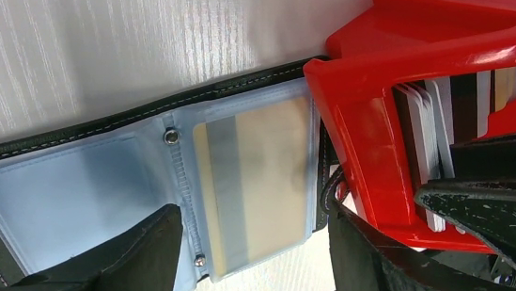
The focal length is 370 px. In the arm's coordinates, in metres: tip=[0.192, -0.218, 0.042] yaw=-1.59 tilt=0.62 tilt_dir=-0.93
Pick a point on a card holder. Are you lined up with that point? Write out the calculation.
Card holder: pixel (237, 159)
Going straight down, the gripper lands at: (229, 187)
Offset right in the picture ~ 0.004 m
Offset up in the picture ~ 0.013 m
Picture right, in the arm's axes = (cos(yaw), sin(yaw)) = (cos(-1.59), sin(-1.59)) = (-0.019, -1.000)
Picture up, in the arm's axes = (-sin(yaw), cos(yaw)) = (1.000, -0.019)
Move = offset right * picture right + offset up * picture up = 0.004 * (-0.019, -1.000) + 0.013 * (1.000, -0.019) = (0.013, -0.004) m
New position = tip + move = (0.192, -0.218) + (0.013, -0.004) = (0.205, -0.222) m
Length of the move = sqrt(0.013**2 + (-0.004)**2) = 0.014 m
Lined up (within 0.02 m)? 0.014 < 0.02, so yes
